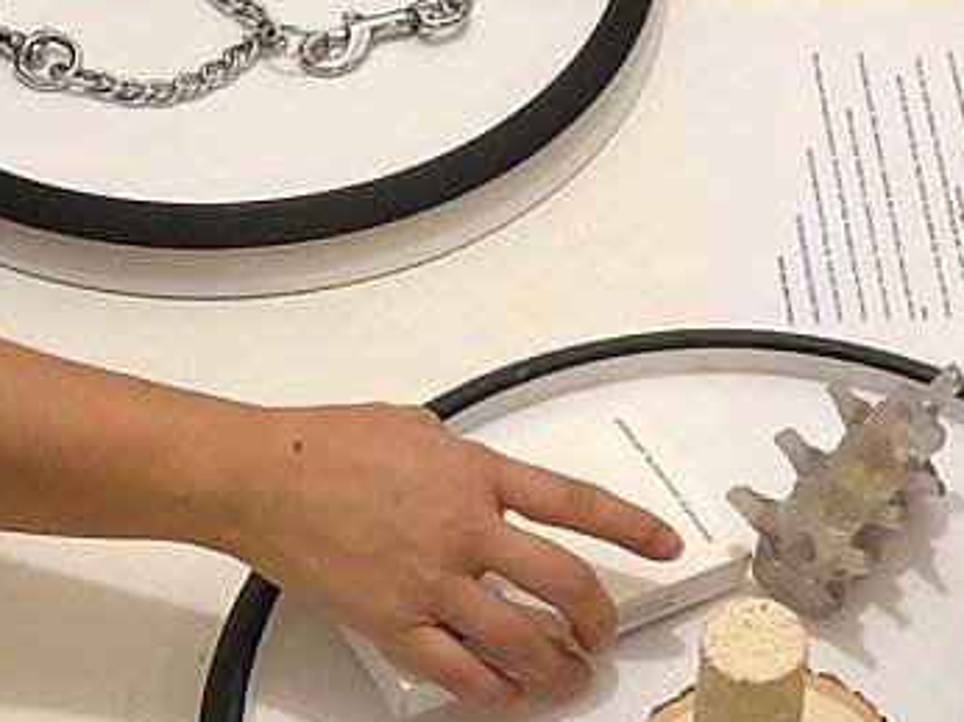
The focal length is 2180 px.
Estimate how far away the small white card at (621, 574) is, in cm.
77.7
